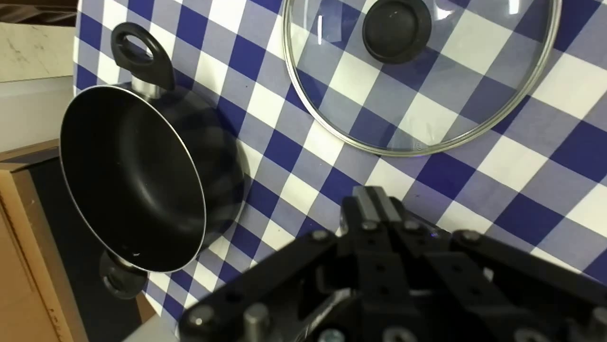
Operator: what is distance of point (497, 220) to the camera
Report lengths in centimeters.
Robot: 36.2 cm.
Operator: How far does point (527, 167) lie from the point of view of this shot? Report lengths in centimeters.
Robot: It's roughly 33.4 cm from the lens.
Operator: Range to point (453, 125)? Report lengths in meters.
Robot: The camera is 0.350 m from point (453, 125).
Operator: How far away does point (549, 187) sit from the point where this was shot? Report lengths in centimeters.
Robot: The camera is 33.2 cm from point (549, 187).
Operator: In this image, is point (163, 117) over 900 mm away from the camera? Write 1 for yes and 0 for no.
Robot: 0
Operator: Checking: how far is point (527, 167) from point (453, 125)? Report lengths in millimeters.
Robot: roughly 78 mm
